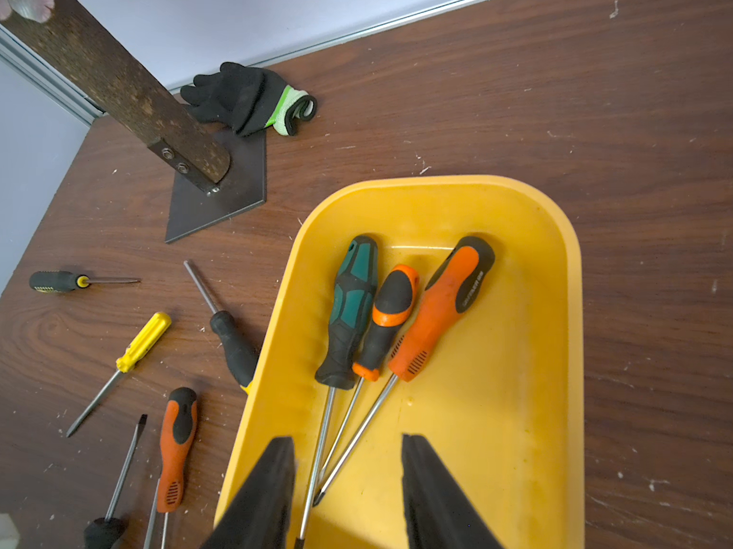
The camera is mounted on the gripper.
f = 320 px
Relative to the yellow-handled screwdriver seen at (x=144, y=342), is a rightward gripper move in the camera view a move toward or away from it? Away from.
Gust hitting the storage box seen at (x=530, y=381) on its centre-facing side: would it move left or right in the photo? Right.
